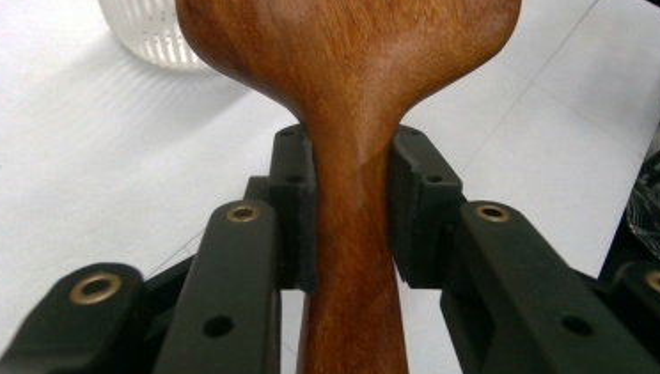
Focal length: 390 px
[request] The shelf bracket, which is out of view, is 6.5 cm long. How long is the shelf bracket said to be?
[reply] The shelf bracket is said to be 6.5 cm long.
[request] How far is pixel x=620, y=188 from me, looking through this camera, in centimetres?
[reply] 29.8
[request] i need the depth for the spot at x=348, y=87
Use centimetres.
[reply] 9.2
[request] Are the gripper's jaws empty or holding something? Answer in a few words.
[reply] Holding something
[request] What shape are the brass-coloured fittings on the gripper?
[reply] They are round rings with a hole in the middle.
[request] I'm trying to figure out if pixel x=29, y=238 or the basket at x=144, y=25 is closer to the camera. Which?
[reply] pixel x=29, y=238
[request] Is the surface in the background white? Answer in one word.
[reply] Yes
